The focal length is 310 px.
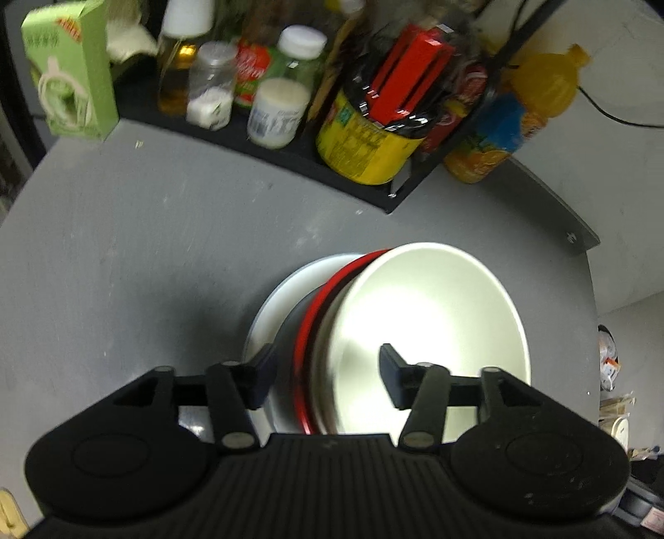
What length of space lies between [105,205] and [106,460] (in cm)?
26.7

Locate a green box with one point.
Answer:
(71, 71)

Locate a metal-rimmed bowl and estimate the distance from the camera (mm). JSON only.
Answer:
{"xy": [326, 357], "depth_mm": 134}

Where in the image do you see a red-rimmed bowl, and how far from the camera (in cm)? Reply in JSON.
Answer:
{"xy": [307, 332], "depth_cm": 15.3}

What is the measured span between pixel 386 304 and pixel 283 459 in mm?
146

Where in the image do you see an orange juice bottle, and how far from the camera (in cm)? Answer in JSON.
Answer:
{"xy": [518, 120], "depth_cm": 29.0}

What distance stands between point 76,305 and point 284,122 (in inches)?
9.88

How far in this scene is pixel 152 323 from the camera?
21.5 centimetres

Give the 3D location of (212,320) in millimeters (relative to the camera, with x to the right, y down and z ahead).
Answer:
(-94, 35, 234)

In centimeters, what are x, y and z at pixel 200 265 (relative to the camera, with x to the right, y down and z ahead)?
(-10.8, -0.9, 24.5)

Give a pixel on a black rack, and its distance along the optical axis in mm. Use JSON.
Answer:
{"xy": [291, 154], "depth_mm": 291}

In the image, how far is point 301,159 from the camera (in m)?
0.293

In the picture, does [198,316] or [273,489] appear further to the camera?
[198,316]

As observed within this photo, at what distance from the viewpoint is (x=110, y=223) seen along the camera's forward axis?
22.5 centimetres

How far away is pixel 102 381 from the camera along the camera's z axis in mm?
184

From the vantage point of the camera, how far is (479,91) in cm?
29.9

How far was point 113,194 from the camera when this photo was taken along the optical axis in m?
0.234

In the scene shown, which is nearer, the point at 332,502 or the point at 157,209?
the point at 332,502

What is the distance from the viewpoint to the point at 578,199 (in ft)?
1.484

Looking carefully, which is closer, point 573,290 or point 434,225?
point 434,225

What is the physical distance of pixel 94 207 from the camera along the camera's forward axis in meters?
0.223

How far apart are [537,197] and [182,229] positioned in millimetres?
577

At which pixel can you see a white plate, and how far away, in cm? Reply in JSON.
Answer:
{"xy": [286, 290], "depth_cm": 22.3}
